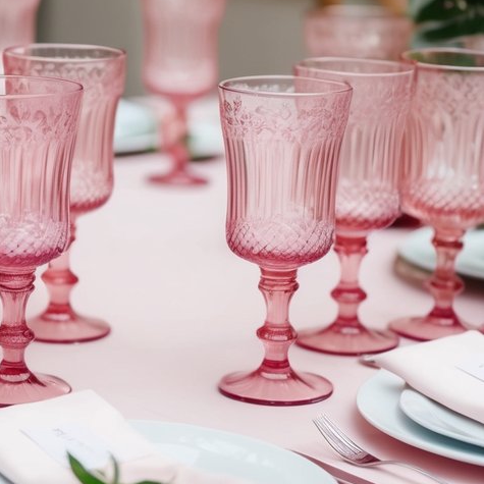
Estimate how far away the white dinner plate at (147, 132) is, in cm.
208.0
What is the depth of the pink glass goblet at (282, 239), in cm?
120.4
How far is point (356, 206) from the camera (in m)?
1.340
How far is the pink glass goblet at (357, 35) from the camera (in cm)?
185.7
